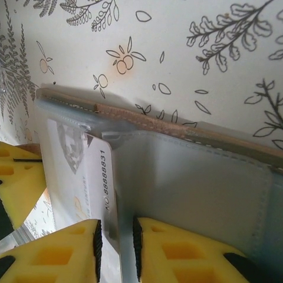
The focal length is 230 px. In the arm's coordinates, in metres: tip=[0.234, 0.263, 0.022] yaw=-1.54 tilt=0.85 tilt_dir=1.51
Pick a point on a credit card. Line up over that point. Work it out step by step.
Credit card: at (93, 183)
Going straight down, the gripper lands at: (118, 229)
Gap right in the picture: about -0.013 m
Gap up in the picture: about 0.016 m
Picture right, in the arm's axes = (cos(yaw), sin(yaw)) = (cos(-1.54), sin(-1.54)) = (0.031, -1.000)
Picture up, in the arm's axes = (-sin(yaw), cos(yaw)) = (1.000, 0.031)
Move = gap right * picture right + gap up * picture up = -0.013 * (0.031, -1.000) + 0.016 * (1.000, 0.031) = (0.016, 0.013) m
New position = tip + move = (0.234, 0.263) + (0.016, 0.013) = (0.250, 0.276) m
Length of the move = sqrt(0.016^2 + 0.013^2) = 0.021 m
Lined up before the move (within 0.02 m)? 0.021 >= 0.02, so no
